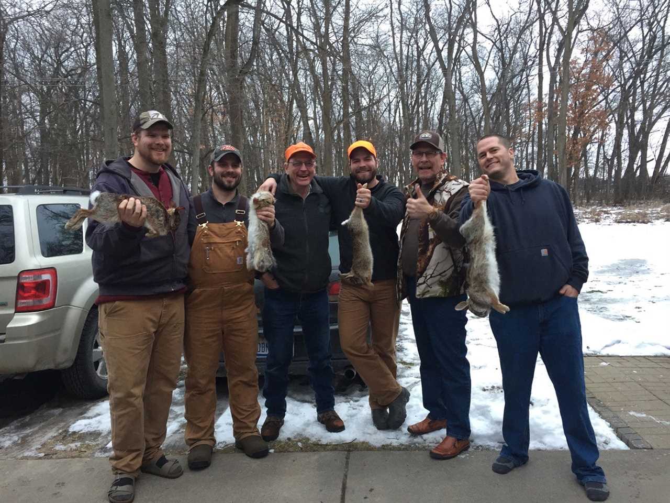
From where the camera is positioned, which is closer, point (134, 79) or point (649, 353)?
point (649, 353)

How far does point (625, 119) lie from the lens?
111ft

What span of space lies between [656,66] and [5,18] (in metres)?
34.8

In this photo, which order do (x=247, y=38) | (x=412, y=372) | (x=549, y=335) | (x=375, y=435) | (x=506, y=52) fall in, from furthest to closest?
(x=506, y=52) → (x=247, y=38) → (x=412, y=372) → (x=375, y=435) → (x=549, y=335)

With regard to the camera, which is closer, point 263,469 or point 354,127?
point 263,469

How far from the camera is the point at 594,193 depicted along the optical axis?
44594 millimetres

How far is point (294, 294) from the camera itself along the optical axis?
3.59 meters

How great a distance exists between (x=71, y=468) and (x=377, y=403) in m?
2.31

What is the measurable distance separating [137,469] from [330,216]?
2.27m

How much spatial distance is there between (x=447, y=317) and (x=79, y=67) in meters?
17.2

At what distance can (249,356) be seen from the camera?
349cm

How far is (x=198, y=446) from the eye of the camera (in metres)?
3.33

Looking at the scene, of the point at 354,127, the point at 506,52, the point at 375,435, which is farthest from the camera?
the point at 506,52

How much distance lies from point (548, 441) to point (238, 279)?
2603 mm

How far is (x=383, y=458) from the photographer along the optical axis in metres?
3.27

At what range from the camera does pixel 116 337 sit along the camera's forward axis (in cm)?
292

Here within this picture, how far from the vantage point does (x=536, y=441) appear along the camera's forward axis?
11.2 ft

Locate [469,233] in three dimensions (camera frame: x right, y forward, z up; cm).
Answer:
(87, 292, 12)

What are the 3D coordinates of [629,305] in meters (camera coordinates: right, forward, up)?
(4.64, 7.16, -0.84)

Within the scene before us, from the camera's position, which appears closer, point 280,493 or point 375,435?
point 280,493

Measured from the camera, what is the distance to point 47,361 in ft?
12.8

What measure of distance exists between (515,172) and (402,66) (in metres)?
29.5

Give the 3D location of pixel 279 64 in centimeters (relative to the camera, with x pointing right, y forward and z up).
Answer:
(-191, 1571, 646)
